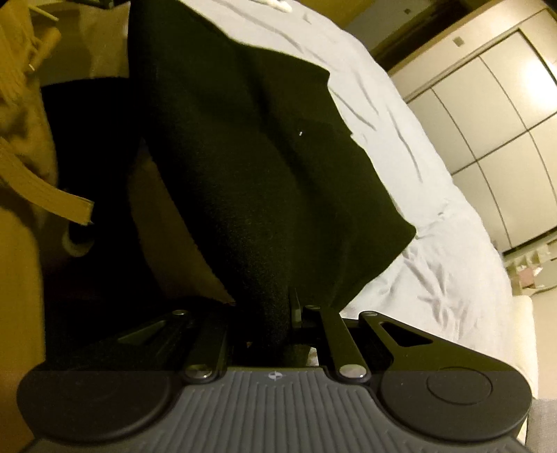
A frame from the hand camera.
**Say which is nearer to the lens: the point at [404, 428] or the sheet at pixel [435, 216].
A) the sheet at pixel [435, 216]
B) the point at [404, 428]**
B

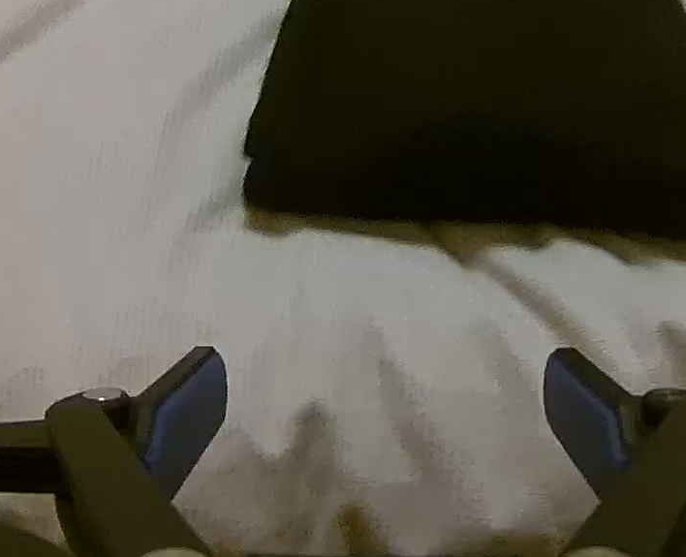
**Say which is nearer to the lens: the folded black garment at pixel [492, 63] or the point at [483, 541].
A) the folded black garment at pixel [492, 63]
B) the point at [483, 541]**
B

